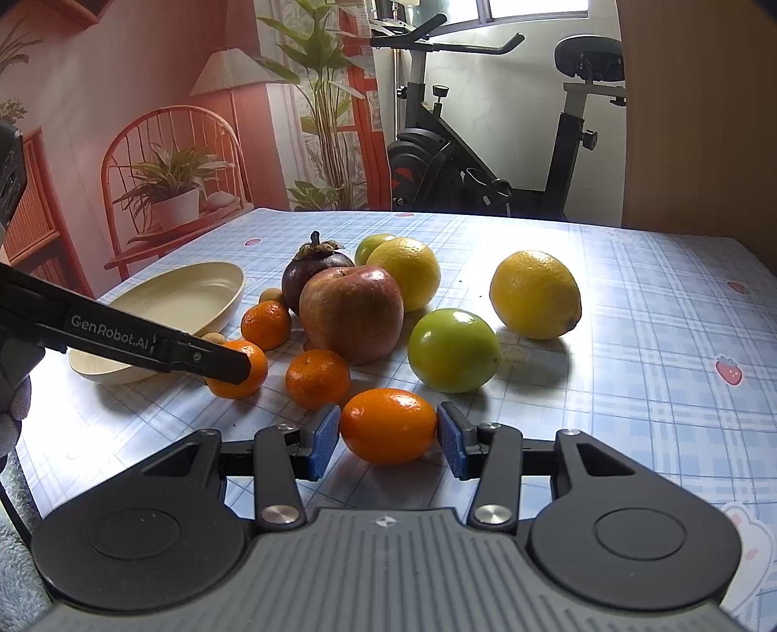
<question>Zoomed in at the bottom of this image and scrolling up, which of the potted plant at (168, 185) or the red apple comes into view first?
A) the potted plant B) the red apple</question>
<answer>B)</answer>
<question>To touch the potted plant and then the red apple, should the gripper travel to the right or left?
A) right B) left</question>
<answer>A)</answer>
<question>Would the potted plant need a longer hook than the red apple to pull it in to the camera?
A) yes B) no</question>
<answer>A)</answer>
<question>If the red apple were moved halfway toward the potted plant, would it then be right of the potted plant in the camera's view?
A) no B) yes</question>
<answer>B)</answer>
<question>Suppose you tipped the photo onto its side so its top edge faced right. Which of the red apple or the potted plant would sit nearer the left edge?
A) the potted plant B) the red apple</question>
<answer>B)</answer>
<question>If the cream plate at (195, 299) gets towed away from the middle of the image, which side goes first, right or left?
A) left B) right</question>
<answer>A)</answer>
